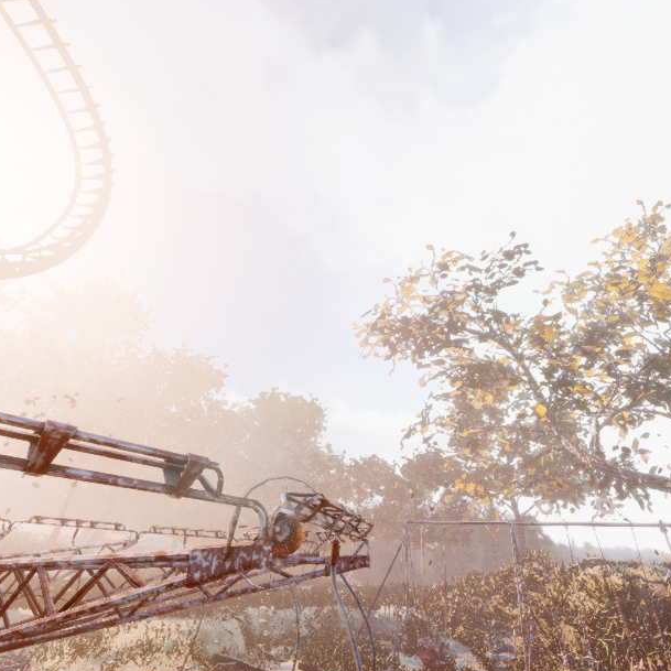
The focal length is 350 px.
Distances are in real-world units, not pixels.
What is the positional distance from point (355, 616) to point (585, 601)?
46.9 feet

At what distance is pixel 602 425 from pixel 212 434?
2321 inches

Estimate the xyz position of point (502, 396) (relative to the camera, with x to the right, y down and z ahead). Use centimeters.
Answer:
(2469, 892, 5159)

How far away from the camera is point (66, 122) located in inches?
727

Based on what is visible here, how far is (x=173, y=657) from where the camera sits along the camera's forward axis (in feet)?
42.7

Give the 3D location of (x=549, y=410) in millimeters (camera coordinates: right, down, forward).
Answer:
(18070, 6329, 29567)

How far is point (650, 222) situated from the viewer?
35.0 meters

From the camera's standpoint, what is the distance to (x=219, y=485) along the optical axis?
5.23 feet

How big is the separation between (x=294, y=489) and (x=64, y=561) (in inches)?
2196

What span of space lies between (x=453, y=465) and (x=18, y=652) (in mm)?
48810

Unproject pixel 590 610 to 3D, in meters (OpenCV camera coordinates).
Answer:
(13.68, 14.78, 18.95)

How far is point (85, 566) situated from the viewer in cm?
376

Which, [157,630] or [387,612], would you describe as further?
[387,612]

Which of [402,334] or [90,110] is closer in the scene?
[90,110]

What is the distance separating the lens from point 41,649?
12.1 metres

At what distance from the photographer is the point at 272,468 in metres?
54.1

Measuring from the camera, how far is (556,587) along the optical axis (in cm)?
2383

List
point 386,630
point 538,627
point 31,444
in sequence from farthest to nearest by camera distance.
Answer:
point 386,630, point 538,627, point 31,444

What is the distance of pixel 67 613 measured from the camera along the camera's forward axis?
6.96 feet

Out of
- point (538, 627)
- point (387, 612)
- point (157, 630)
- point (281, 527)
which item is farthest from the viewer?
point (387, 612)

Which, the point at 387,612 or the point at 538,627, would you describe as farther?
the point at 387,612

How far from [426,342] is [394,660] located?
19524 mm

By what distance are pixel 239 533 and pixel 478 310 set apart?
184 feet
